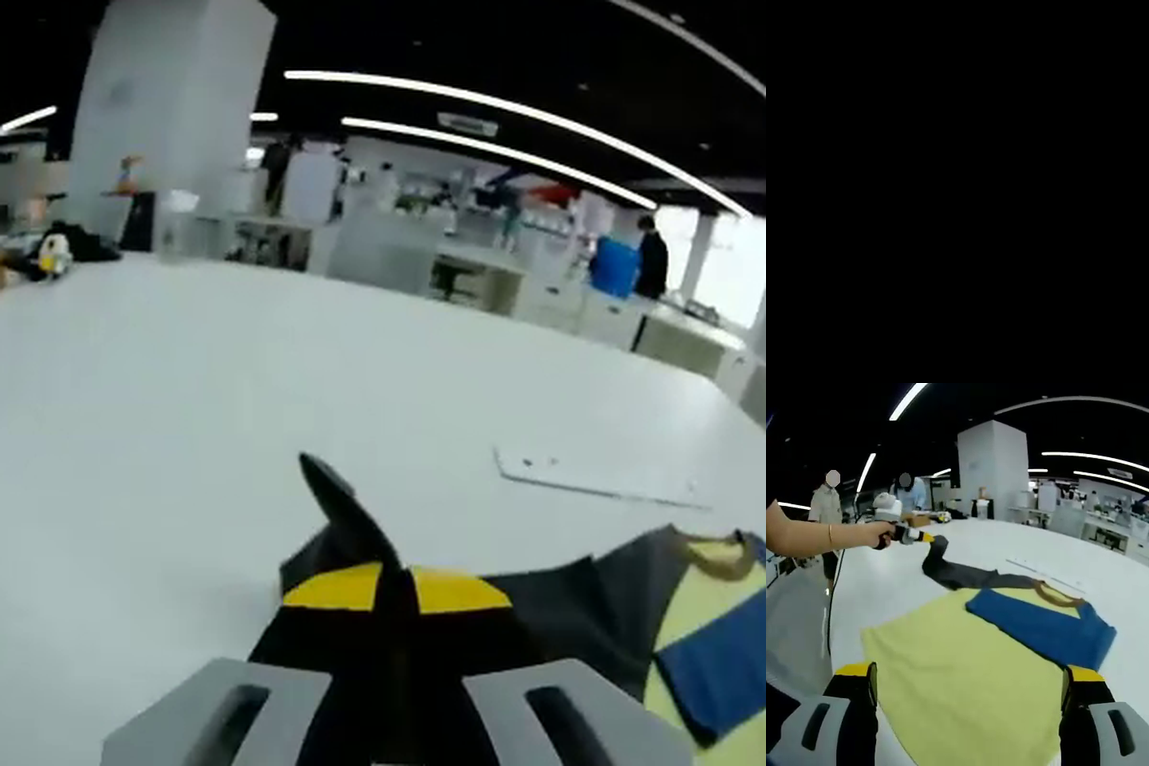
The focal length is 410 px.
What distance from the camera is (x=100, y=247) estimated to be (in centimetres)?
82.3

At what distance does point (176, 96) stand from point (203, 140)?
16.33 inches

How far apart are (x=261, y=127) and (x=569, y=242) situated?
5.739 m

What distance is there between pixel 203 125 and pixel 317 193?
1041mm

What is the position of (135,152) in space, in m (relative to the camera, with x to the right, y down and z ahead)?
(-1.544, -1.443, 1.881)

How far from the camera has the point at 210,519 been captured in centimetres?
24.0

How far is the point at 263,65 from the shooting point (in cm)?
243.5

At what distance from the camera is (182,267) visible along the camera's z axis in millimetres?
839

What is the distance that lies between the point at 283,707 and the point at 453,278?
4.523 m

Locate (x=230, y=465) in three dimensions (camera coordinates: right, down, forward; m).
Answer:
(-0.117, 0.063, 0.294)

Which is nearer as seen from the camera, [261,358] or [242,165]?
[261,358]

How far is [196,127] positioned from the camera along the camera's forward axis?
202.9cm

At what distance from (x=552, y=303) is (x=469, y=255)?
1.748 ft

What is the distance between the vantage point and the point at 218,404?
0.368 m

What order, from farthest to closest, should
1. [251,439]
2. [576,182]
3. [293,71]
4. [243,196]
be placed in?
[576,182] > [293,71] > [243,196] > [251,439]

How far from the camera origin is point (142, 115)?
1791 millimetres

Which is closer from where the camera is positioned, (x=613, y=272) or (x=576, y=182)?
(x=613, y=272)

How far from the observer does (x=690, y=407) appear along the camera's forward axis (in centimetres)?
62.5

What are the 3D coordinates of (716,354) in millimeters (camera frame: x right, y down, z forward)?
(2297, -213, 2104)

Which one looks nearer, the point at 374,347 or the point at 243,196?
the point at 374,347

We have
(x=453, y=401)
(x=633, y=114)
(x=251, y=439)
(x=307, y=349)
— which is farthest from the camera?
(x=633, y=114)

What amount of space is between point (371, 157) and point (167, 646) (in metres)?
6.579

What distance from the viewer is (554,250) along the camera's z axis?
203.3cm
